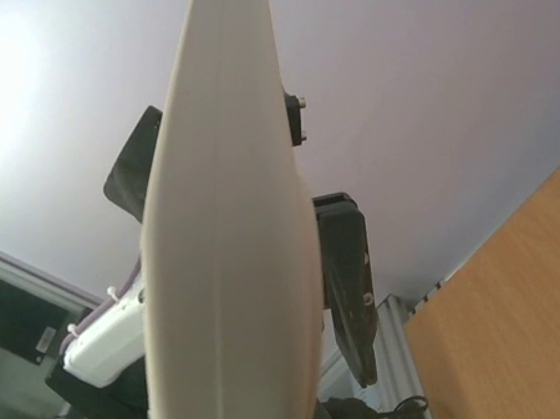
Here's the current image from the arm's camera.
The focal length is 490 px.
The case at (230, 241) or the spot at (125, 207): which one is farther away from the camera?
spot at (125, 207)

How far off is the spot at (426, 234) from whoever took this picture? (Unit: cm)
78.8

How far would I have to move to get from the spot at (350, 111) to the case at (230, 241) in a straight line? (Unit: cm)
66.1

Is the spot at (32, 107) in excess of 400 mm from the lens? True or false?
True.

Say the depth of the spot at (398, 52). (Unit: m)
0.655

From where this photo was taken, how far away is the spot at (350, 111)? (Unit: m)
0.693

